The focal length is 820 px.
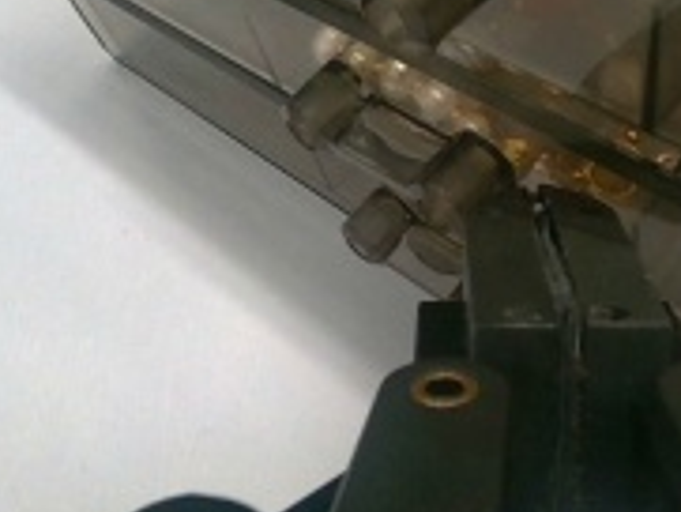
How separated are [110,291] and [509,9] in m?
0.124

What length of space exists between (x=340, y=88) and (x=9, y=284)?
107 mm

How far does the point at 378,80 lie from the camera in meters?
0.117

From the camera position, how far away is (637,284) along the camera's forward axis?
0.077 meters

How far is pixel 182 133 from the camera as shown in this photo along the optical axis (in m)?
0.202

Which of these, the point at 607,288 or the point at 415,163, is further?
the point at 415,163

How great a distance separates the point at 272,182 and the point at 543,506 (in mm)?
121

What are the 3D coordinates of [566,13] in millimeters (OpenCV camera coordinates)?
(23, -25, 79)

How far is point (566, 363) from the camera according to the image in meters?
0.075

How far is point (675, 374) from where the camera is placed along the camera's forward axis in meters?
0.069

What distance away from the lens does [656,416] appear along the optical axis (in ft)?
0.221

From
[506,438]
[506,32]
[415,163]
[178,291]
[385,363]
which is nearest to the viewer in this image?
[506,438]

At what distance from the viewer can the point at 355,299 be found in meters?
0.167

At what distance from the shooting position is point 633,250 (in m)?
0.083

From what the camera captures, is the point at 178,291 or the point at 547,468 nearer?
the point at 547,468

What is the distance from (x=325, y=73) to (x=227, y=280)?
0.068m

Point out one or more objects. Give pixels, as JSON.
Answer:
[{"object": "small clear handle", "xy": [411, 160]}]

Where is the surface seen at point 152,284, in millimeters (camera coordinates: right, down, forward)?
(-39, 6, 183)
